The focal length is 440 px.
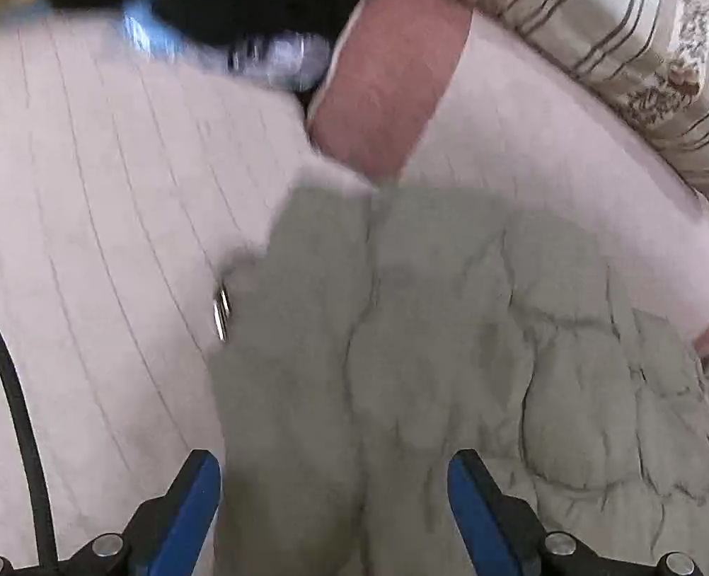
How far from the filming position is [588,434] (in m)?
0.193

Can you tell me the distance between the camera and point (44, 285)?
211 mm

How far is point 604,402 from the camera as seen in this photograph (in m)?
0.211

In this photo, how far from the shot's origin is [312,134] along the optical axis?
0.450m

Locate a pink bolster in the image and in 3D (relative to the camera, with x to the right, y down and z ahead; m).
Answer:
(388, 83), at (0.036, -0.211, 0.412)

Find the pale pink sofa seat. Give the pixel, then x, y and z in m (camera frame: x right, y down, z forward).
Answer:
[20,267], at (-0.201, -0.019, 0.207)

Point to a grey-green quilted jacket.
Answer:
[451,409]

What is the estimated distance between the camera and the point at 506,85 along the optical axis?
16.26 inches

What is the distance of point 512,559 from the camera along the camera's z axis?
6.4cm

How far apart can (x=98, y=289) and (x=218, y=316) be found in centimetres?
7.8

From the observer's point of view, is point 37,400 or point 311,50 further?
point 311,50

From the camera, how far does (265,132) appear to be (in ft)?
1.269

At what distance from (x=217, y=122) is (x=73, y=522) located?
32.9 centimetres

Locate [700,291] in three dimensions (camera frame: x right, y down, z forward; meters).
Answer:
(0.587, -0.017, 0.569)

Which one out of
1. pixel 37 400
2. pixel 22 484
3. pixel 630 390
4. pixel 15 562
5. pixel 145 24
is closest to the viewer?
pixel 15 562

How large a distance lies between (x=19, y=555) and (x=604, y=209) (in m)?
0.628

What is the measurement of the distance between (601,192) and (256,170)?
40.4cm

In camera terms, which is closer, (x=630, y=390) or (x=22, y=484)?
(x=22, y=484)

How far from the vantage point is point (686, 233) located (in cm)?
52.4

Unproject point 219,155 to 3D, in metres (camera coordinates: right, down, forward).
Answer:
(-0.110, -0.112, 0.338)
